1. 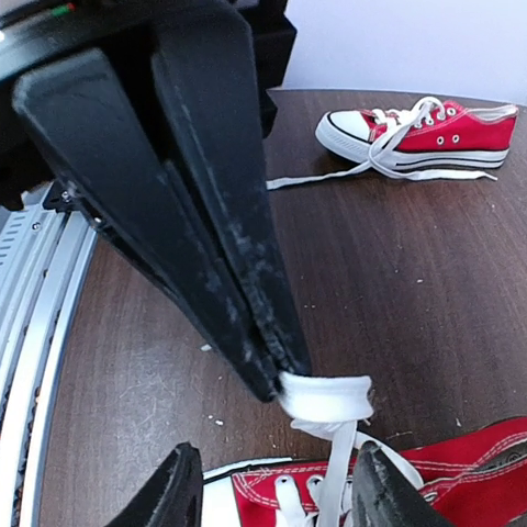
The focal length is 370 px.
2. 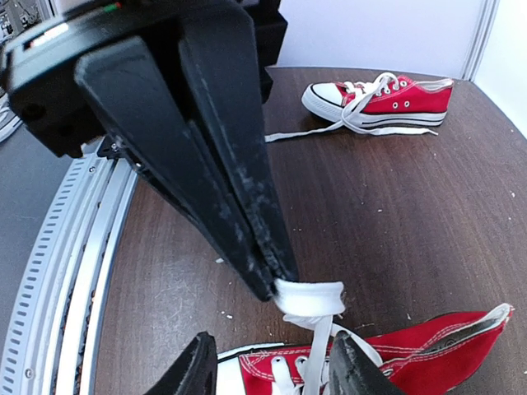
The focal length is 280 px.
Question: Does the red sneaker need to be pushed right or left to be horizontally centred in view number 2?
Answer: left

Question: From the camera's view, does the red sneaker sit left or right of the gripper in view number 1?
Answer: right

